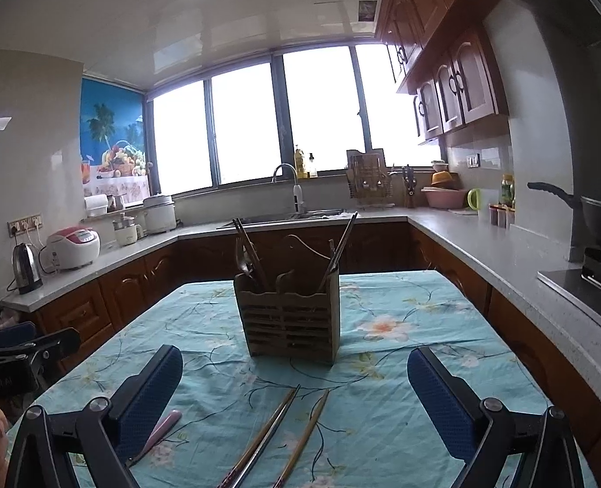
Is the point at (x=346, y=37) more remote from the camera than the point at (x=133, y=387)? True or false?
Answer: True.
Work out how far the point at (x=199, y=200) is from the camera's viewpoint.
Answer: 2.20 meters.
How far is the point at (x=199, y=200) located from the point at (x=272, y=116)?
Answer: 0.94 meters.
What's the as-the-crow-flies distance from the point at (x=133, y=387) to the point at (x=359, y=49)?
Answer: 2.54 meters.
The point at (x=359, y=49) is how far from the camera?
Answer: 1.85 meters.
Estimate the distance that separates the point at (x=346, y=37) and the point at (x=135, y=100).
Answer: 1.98 meters.
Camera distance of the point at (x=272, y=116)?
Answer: 2.10 meters.
